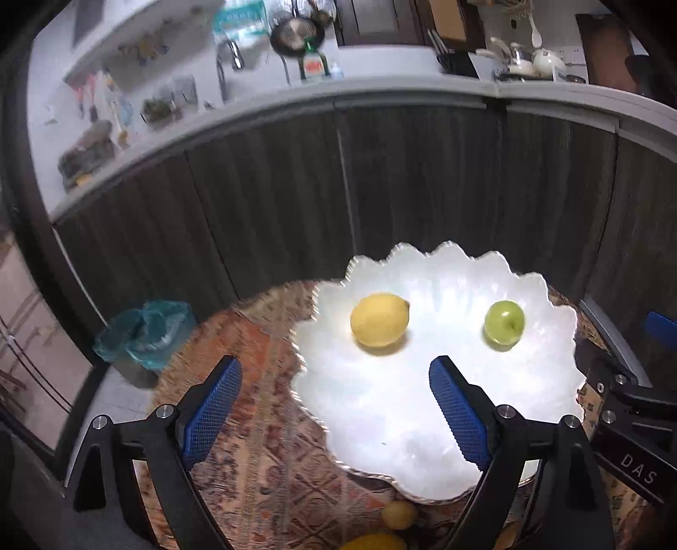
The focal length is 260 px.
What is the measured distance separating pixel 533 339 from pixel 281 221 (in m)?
0.633

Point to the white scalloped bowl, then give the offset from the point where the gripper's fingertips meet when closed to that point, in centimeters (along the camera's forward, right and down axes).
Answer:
(423, 423), offset (7.1, 8.0, 8.8)

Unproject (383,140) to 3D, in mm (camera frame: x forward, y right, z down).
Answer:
(555, 116, -358)

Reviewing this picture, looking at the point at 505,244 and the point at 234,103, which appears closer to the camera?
the point at 234,103

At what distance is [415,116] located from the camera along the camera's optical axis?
51.3cm

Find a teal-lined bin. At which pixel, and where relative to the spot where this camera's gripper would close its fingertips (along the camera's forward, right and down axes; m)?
[142,334], offset (0.625, -0.709, 0.139)

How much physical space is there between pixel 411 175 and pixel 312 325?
529mm

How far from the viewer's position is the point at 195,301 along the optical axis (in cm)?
84.6

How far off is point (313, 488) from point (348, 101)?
687 mm

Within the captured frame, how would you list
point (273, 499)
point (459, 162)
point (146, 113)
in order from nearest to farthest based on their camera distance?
point (273, 499)
point (459, 162)
point (146, 113)

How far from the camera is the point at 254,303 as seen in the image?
0.384m

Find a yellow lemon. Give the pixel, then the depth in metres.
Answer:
(380, 320), 0.251 metres

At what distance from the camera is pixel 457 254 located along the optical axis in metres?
0.304

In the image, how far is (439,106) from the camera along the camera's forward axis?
49.2 cm

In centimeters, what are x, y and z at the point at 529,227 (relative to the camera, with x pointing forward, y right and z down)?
(50.6, 48.2, -15.0)

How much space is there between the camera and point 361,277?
0.307m

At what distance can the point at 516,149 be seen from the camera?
469mm

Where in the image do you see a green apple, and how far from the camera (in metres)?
(504, 325), 0.227 metres

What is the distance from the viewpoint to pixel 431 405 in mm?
215

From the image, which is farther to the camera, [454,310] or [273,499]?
[454,310]

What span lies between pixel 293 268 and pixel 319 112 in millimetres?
447
